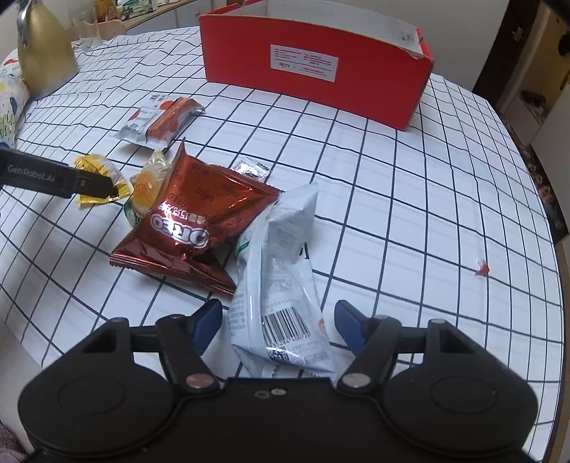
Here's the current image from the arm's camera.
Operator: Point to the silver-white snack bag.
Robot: column 281, row 284
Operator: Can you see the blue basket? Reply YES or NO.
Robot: NO.
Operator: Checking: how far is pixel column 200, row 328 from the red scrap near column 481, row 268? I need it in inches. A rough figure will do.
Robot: 9
